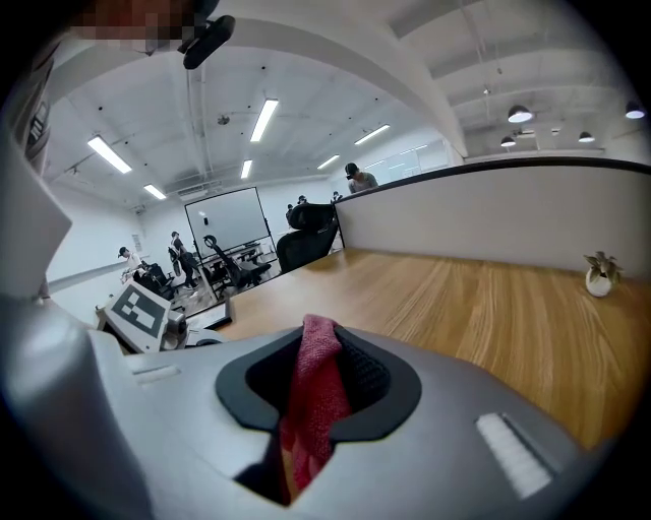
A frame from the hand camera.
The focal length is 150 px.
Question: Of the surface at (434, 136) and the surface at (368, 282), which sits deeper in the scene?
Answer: The surface at (434, 136)

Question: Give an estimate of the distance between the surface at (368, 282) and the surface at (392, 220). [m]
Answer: About 0.28 m

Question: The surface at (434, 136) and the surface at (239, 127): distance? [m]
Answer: About 5.27 m

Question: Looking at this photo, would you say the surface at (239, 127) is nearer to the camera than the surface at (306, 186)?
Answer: Yes

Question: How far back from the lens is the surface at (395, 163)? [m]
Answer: About 4.43 m

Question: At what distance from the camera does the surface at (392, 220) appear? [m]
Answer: About 0.53 m

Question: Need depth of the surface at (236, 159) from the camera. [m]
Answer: About 4.15 m

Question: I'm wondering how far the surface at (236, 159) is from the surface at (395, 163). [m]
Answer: About 5.25 m

